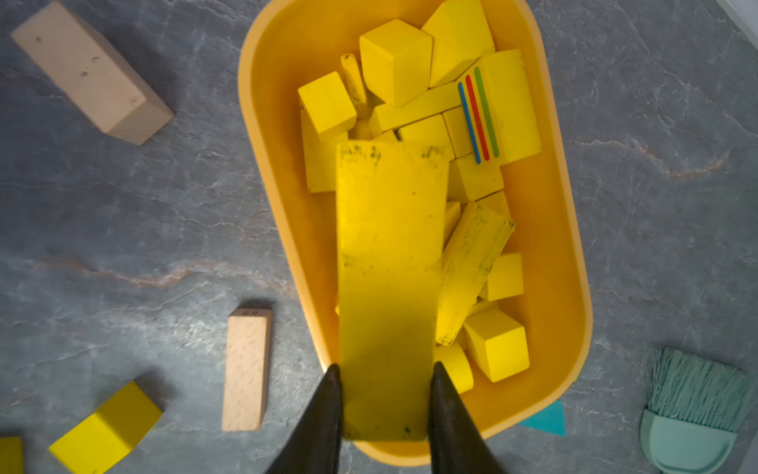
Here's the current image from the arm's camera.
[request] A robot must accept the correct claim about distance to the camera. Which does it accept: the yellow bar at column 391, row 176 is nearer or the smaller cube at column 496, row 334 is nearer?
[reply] the yellow bar is nearer
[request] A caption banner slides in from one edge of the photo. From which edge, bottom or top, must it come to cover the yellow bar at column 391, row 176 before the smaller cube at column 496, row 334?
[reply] top
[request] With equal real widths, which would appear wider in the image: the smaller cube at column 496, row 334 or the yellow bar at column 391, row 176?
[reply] the yellow bar
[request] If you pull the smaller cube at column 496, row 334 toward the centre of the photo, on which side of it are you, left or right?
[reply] left
